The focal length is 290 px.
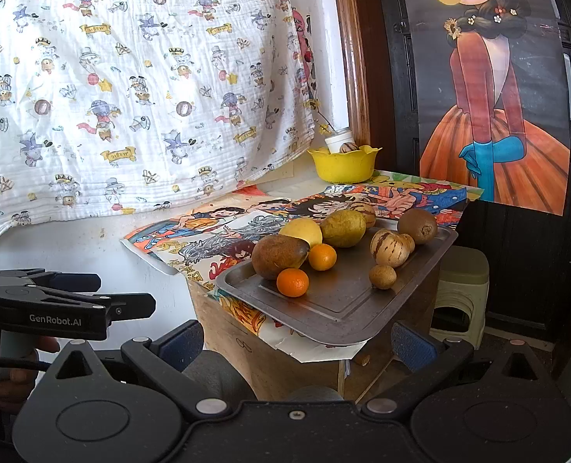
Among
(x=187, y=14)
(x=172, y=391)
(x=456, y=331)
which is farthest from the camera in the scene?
(x=456, y=331)

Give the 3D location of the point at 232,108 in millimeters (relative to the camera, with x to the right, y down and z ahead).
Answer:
(-125, -289, 634)

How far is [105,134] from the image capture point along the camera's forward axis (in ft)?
1.499

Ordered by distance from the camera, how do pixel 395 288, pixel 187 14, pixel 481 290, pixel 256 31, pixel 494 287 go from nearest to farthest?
1. pixel 395 288
2. pixel 187 14
3. pixel 256 31
4. pixel 481 290
5. pixel 494 287

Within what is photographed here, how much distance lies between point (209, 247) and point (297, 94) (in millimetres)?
577

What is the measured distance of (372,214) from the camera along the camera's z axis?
0.444 metres

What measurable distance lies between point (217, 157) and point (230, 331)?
386 mm

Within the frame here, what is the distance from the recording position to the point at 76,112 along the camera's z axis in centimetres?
40.6

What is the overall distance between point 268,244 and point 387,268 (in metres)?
0.129

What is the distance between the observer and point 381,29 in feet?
2.865

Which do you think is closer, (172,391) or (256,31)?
(172,391)

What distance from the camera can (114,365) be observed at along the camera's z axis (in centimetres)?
7.3

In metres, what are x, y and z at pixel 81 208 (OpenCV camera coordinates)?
(-0.391, -0.052, 0.456)

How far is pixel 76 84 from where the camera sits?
0.386 m

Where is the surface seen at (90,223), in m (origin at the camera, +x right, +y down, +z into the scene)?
(-0.391, -0.024, 0.487)

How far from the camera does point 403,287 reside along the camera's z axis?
287mm

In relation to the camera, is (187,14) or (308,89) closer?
(187,14)

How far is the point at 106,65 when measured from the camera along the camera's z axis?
1.379ft

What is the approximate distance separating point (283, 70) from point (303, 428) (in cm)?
86.7

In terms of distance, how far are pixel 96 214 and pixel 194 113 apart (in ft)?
0.963

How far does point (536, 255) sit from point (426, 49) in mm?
868

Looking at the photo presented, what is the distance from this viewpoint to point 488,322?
3.144ft

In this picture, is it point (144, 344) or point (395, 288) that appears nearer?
point (144, 344)
